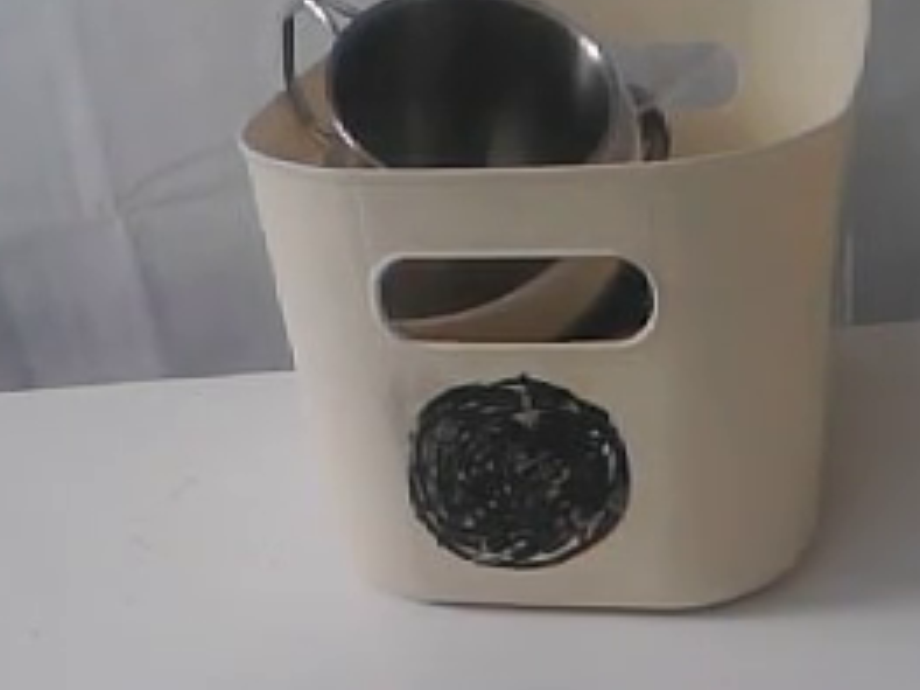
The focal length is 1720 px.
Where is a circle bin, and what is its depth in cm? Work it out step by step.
Position in the image: (634, 471)
Endpoints: (273, 276), (829, 293)
Size in pixels = √((829 − 273)² + (293 − 276)²) = 556 px
Physical size ≈ 15.8 cm
Depth = focal length × physical size / size in pixels = 1720 × 15.8 / 556 = 48.9 cm
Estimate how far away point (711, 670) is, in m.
0.496
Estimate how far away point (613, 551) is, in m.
0.511
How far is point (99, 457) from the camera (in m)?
0.669
